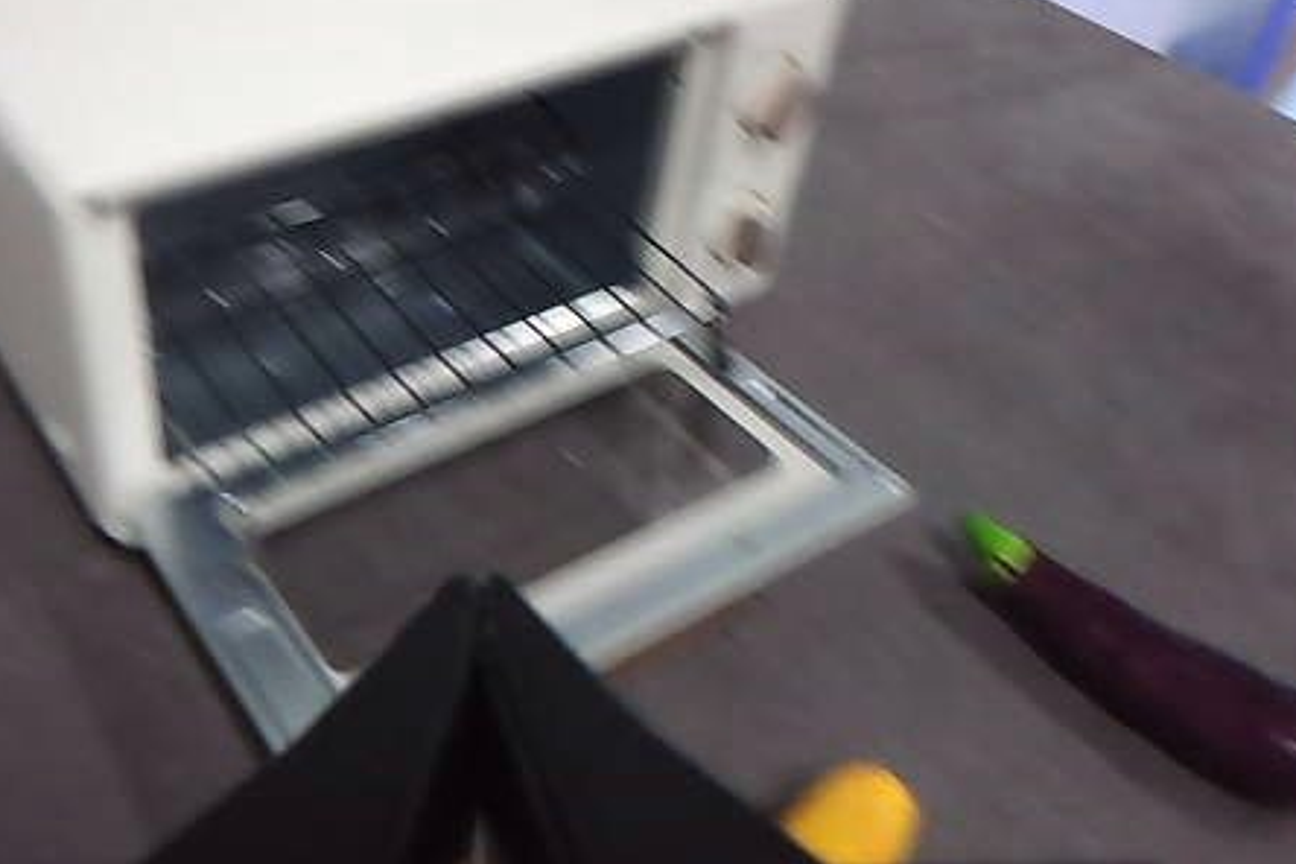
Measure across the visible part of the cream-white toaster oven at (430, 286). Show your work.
Physical size ≈ 37.9 cm
Endpoints: (5, 361), (787, 224)
Size in the image = √((787 − 5)² + (361 − 224)²) = 794 px
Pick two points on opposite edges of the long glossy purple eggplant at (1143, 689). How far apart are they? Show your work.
Physical size ≈ 4.1 cm
Endpoints: (1126, 721), (1176, 632)
Size in the image = √((1176 − 1126)² + (721 − 632)²) = 102 px
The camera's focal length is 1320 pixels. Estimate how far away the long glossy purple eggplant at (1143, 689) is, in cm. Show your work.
Distance = focal length × physical size / size in the image = 1320 × 4.1 / 102 = 53.1 cm
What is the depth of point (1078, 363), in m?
0.714
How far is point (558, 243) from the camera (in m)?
0.715
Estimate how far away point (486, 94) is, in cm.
50.4
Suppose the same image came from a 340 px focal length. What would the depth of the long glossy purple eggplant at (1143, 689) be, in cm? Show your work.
Distance = focal length × physical size / size in the image = 340 × 4.1 / 102 = 13.7 cm
